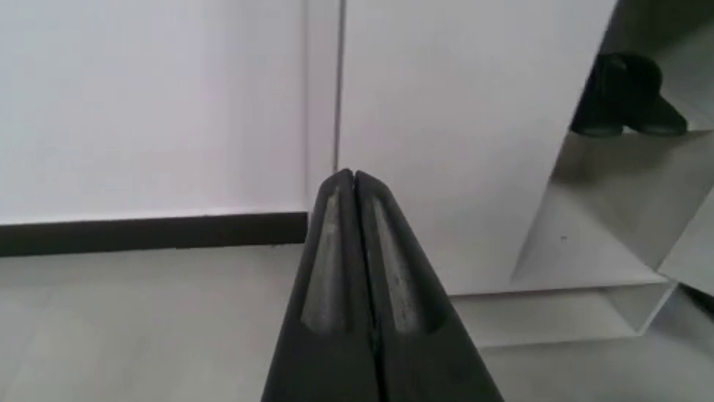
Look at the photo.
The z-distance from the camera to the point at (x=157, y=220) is 686 mm.
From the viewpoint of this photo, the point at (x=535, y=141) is 453 mm away.
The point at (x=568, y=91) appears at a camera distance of 426 mm.
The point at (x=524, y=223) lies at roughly 516 mm from the camera.
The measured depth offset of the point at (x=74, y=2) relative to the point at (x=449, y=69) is 113 mm.
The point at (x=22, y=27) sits 510 mm from the camera.
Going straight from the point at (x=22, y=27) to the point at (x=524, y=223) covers 595 mm.
